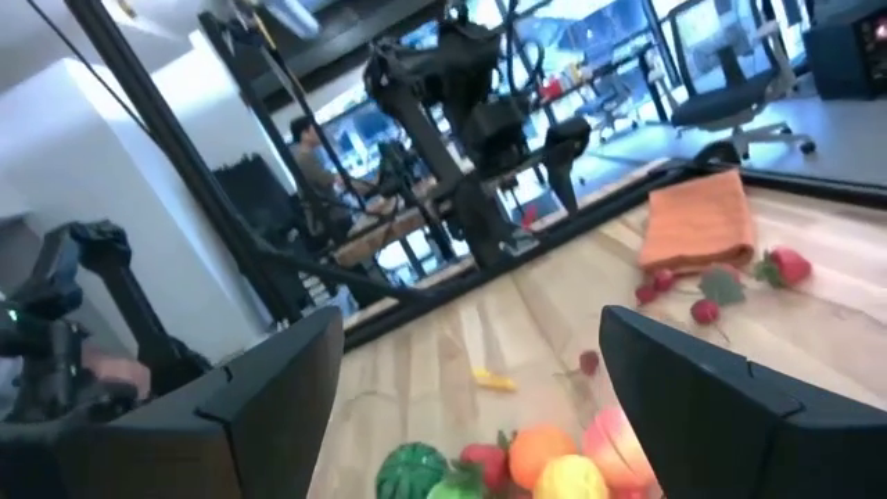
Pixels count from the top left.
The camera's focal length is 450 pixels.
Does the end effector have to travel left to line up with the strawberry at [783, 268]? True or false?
false
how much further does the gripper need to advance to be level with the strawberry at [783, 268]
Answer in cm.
28.0
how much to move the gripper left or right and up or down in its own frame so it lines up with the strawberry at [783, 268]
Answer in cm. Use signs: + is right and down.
30.1, 10.5
